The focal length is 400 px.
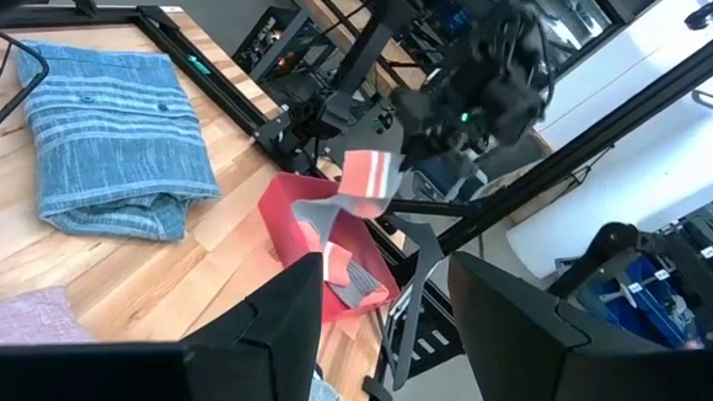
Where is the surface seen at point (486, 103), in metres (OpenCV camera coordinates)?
(0.158, -0.118, 0.487)

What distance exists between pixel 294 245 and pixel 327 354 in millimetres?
173

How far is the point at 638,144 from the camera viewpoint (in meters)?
3.711

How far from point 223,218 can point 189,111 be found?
0.553 feet

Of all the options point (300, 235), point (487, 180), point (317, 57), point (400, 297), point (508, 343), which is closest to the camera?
point (508, 343)

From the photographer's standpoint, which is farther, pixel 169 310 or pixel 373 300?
pixel 373 300

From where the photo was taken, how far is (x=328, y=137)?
782 mm

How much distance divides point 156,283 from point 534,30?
21.00 inches

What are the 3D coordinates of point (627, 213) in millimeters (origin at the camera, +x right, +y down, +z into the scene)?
(2559, 122, 3748)

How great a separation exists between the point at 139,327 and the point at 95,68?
1.140 ft

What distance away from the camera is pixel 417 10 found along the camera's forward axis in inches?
25.78

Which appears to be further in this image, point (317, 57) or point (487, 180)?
point (317, 57)

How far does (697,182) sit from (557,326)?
4599 millimetres

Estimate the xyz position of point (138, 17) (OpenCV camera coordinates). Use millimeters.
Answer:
(-412, -345, 744)

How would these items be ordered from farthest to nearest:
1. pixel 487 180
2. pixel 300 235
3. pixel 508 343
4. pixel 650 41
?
1. pixel 650 41
2. pixel 487 180
3. pixel 300 235
4. pixel 508 343

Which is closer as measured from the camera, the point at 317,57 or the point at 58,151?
the point at 58,151

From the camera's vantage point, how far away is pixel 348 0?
2.398 m

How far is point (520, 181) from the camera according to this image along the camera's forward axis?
72.0 cm

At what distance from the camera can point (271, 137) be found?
0.794 m

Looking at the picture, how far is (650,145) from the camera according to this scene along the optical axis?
3657 millimetres

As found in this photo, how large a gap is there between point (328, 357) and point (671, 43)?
4595 mm

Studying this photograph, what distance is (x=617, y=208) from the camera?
377.9 cm

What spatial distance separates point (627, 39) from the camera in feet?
12.544
